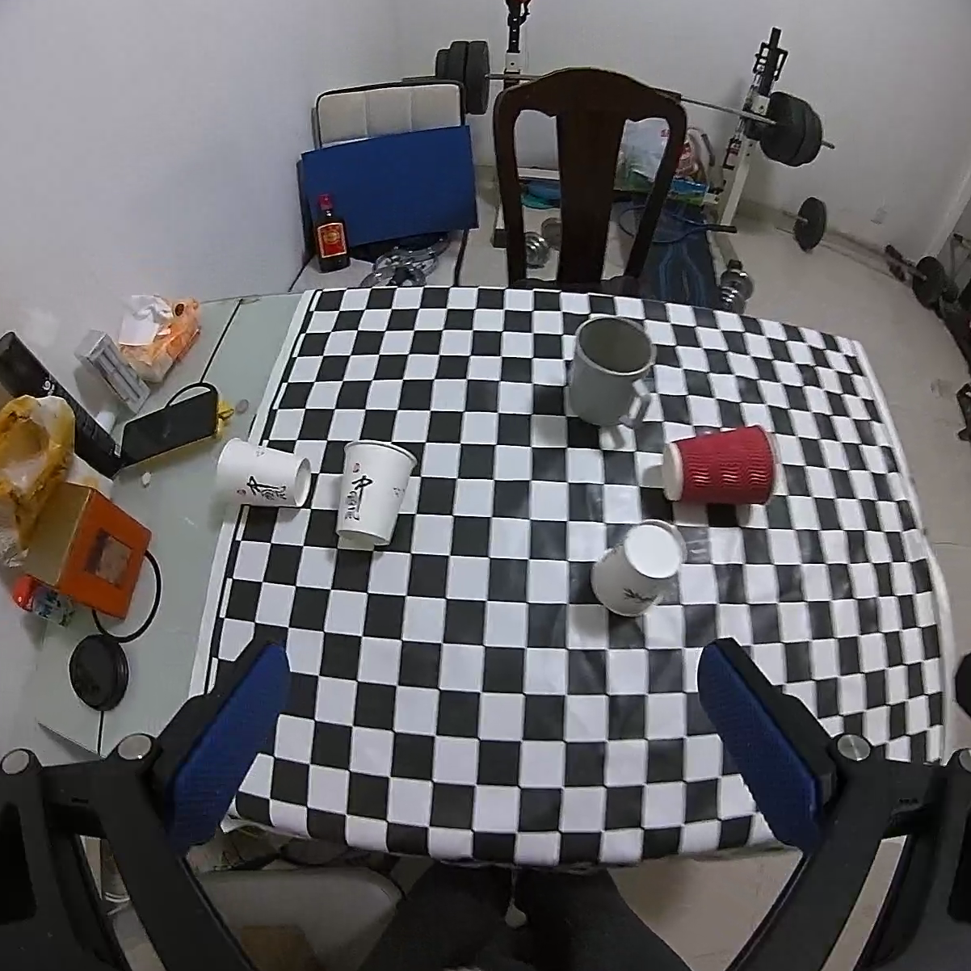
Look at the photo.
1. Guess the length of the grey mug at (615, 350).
Looks like 121mm.
